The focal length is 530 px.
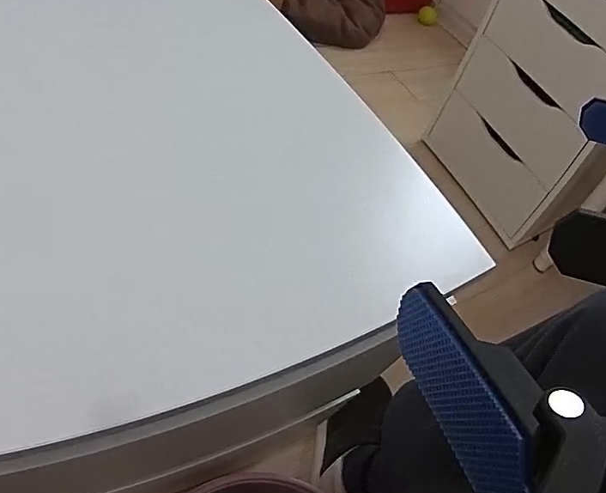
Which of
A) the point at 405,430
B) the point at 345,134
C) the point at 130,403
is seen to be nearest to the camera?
the point at 130,403

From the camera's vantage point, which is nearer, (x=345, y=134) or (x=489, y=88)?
(x=345, y=134)

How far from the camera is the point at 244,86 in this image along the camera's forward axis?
0.378 metres

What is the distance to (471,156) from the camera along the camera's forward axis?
3.794 ft

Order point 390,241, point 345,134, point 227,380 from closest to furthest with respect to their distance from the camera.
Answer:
point 227,380 → point 390,241 → point 345,134

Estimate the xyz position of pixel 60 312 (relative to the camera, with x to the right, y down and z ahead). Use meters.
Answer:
(-0.113, 0.035, 0.232)

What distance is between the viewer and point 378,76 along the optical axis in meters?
1.389

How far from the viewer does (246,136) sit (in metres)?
0.345

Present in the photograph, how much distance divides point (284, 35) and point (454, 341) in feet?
1.319

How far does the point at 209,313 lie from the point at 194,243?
43mm

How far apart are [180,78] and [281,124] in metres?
0.082

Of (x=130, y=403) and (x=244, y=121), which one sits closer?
(x=130, y=403)

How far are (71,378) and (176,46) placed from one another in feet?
0.903

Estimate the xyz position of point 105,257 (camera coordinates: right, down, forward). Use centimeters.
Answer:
(-10.1, 0.7, 25.9)

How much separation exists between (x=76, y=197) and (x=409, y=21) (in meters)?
1.637

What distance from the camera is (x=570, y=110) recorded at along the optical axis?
35.95 inches

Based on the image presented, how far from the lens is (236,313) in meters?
0.266

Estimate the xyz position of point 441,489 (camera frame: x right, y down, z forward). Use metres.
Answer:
(0.148, 0.245, 0.480)

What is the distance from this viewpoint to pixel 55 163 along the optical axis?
280 mm

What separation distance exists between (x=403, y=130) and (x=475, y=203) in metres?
0.257

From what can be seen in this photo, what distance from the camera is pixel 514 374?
0.089 m

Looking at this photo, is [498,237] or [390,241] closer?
[390,241]

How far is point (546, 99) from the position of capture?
960 mm
